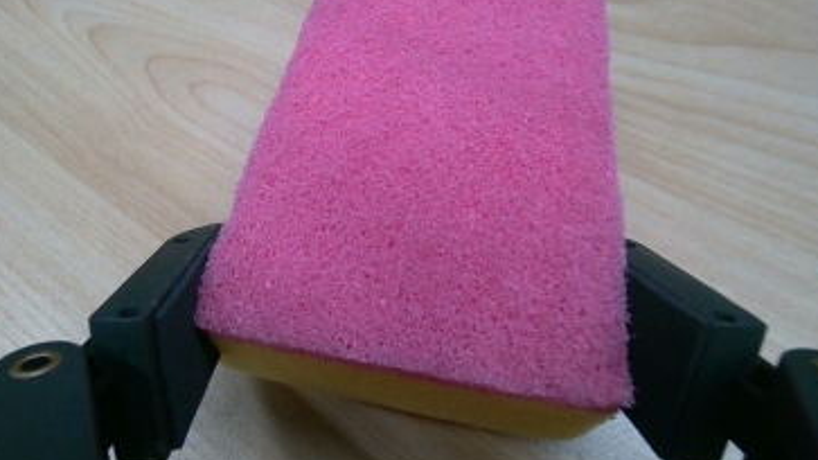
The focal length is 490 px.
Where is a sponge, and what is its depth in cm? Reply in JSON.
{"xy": [413, 282], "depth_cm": 7.7}
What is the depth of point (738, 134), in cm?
14.3
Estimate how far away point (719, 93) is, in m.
0.151
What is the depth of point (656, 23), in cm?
16.8
